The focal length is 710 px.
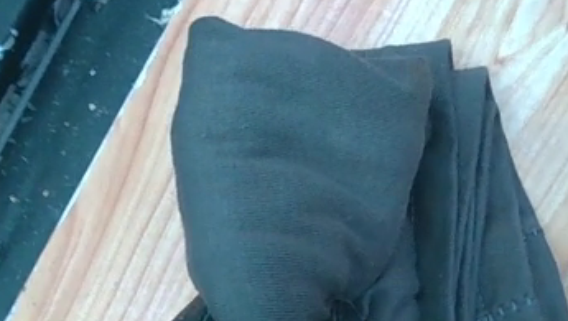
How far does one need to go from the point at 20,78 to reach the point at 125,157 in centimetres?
4.7

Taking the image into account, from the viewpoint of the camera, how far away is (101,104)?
0.212m

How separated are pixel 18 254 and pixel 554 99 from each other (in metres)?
0.154

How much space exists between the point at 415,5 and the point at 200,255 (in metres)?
0.089

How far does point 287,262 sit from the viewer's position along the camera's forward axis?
0.123 meters

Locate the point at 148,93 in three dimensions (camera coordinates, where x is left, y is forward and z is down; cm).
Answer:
(3.5, 18.8, -1.7)

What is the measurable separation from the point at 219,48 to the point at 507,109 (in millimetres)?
74

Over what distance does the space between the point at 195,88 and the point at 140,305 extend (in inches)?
2.79

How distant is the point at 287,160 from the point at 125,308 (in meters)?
0.075

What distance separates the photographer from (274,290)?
121 millimetres

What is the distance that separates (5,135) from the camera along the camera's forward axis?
21.3cm

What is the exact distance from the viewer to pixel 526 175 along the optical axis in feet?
0.543

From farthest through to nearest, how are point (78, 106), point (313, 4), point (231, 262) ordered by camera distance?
point (78, 106), point (313, 4), point (231, 262)

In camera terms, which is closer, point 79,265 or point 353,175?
point 353,175

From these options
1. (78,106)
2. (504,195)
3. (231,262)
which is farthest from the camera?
(78,106)

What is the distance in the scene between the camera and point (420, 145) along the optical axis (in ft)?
0.470

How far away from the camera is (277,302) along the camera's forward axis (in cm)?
12.0

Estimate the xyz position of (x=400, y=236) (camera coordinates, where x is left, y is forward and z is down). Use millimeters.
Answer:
(-25, 151, 16)

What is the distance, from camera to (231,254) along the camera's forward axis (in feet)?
0.400

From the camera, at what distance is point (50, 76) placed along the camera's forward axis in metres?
0.217

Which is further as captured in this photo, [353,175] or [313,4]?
[313,4]

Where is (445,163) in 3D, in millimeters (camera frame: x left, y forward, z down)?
(-35, 154, 1)
